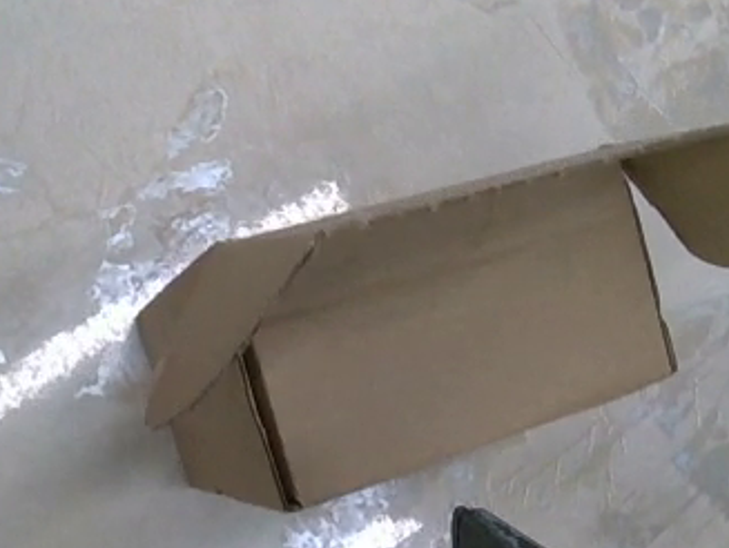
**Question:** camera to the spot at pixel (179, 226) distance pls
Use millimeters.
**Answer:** Around 291 millimeters.

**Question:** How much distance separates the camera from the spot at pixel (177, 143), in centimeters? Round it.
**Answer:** 30 centimeters or so.

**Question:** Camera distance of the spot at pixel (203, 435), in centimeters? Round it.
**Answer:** Somewhere near 23 centimeters.

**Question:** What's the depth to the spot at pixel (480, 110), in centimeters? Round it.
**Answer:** I'd estimate 35 centimeters.

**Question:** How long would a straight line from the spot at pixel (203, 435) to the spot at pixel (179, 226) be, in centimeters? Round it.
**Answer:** My estimate is 9 centimeters.

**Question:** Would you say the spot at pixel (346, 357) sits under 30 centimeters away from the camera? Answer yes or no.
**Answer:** Yes

